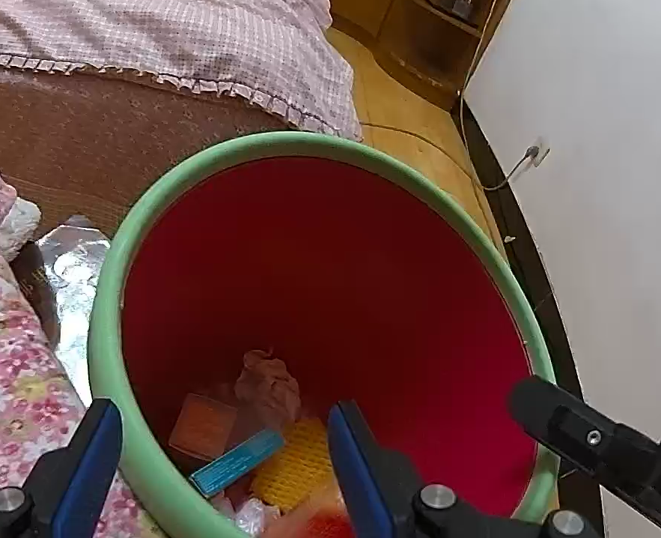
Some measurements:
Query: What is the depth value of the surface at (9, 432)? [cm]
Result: 12.1 centimeters, roughly.
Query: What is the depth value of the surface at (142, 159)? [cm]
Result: 55.9 centimeters, roughly.
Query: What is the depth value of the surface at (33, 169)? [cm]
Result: 54.2 centimeters, roughly.
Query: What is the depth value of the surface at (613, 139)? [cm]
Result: 110.3 centimeters, roughly.
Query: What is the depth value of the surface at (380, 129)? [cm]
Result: 174.7 centimeters, roughly.
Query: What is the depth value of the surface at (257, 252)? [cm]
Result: 29.8 centimeters, roughly.
